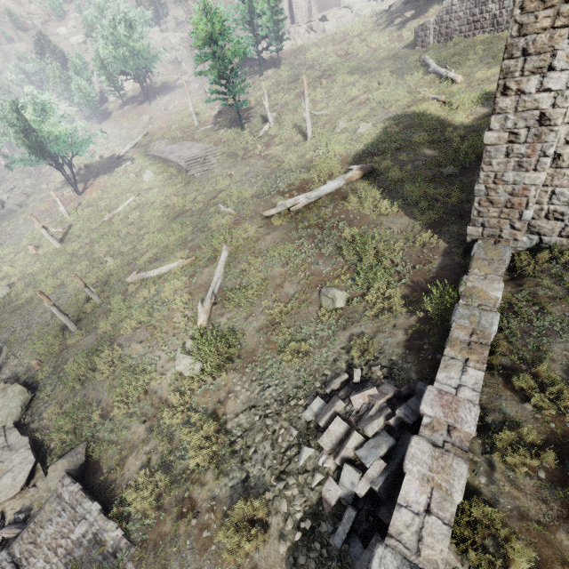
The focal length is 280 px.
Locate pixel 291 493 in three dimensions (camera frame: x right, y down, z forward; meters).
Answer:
(0.14, 4.25, 5.77)

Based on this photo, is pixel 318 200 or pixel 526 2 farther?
pixel 318 200

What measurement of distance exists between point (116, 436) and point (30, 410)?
4.71m

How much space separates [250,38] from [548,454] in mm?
45079

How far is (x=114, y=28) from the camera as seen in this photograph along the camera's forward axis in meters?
46.6

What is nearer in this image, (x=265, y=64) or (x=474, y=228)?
(x=474, y=228)

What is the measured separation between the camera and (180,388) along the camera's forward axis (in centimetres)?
927

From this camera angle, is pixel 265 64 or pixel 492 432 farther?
pixel 265 64

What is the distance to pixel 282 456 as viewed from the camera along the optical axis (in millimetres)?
6465

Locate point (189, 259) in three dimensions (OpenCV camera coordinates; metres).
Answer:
(-4.43, -1.18, 13.30)

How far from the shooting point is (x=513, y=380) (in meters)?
5.65

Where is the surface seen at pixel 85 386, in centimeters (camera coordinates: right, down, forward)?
(-745, 382, 1067)

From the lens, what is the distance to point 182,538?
6.02 metres

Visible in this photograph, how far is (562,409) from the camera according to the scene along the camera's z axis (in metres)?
5.04

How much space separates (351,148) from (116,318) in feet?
46.5

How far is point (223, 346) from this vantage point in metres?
9.12

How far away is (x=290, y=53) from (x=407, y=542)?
50.0m

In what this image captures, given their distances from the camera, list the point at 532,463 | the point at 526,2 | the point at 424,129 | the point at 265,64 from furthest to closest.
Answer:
the point at 265,64 → the point at 424,129 → the point at 526,2 → the point at 532,463

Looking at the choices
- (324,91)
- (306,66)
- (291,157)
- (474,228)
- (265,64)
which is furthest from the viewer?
(265,64)

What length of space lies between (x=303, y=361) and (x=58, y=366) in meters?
10.6

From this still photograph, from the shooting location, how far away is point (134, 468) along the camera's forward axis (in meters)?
7.89

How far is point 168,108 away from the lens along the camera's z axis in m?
45.2

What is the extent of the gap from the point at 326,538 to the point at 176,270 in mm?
11369
